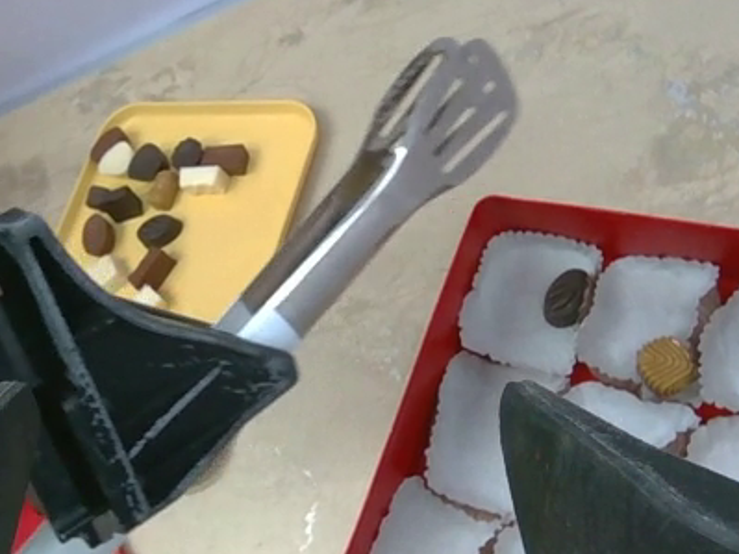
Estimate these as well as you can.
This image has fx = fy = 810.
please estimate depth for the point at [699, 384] 43.7 cm.
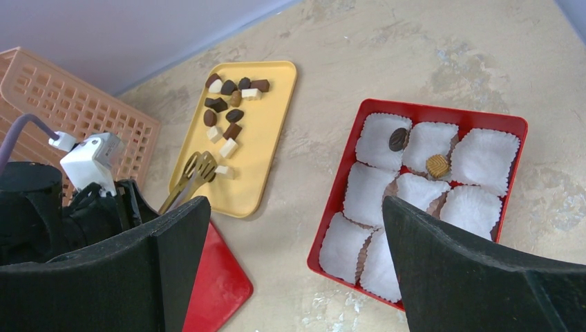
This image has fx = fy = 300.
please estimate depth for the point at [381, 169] 43.0 cm.
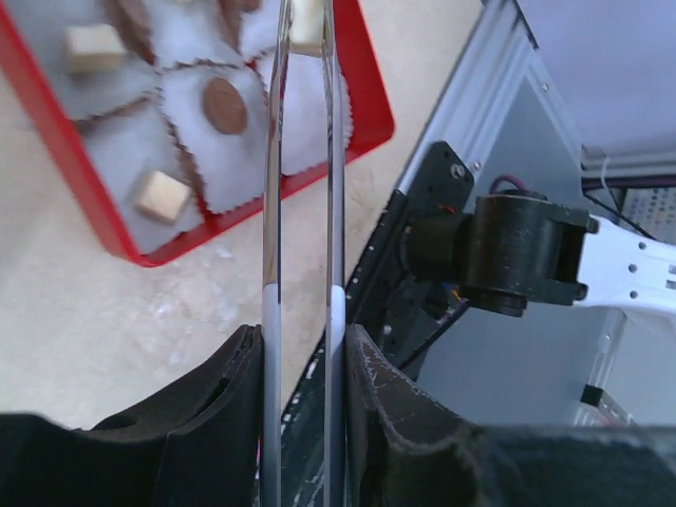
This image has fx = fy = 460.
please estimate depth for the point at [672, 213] 65.0 cm.
